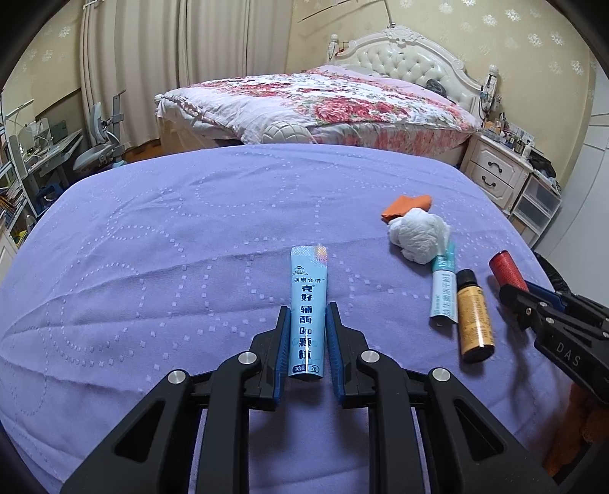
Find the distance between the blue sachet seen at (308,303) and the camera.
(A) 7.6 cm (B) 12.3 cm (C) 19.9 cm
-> B
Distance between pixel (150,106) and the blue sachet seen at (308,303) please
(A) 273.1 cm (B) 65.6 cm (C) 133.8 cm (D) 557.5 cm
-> A
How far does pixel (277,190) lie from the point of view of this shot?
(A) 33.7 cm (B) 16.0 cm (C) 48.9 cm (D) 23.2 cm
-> D
